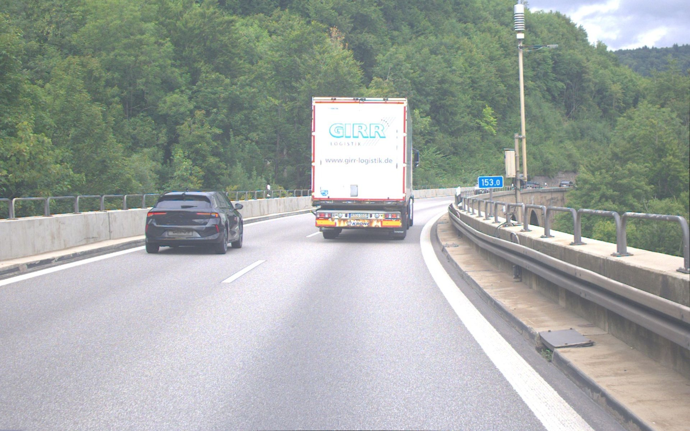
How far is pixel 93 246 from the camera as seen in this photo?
86.6ft

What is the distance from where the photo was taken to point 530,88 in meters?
20.4

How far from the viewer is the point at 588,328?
39.3ft

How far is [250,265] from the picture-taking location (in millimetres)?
23045

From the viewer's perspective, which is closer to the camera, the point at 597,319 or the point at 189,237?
the point at 597,319

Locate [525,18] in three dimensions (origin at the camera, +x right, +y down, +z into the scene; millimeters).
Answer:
(3010, -3162, 20289)

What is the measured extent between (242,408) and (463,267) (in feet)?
49.2

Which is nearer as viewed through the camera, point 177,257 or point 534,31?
point 534,31

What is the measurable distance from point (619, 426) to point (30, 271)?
584 inches

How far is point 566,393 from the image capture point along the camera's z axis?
365 inches

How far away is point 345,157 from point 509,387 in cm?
2311

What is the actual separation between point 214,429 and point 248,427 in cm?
22

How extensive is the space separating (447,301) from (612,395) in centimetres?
799

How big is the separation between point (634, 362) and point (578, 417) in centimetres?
169

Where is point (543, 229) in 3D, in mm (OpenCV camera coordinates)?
(2983, 271, 18264)

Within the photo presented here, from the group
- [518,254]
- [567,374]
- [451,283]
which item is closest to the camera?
[567,374]

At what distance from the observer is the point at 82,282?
743 inches

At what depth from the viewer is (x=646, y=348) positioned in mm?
10287

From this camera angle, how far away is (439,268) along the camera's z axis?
22.9 m

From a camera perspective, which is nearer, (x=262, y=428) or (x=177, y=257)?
(x=262, y=428)

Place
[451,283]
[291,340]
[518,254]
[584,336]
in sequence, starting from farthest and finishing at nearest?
1. [451,283]
2. [518,254]
3. [291,340]
4. [584,336]

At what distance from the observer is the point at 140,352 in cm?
1130

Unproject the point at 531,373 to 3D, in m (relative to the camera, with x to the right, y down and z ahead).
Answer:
(1.57, 1.34, 10.21)
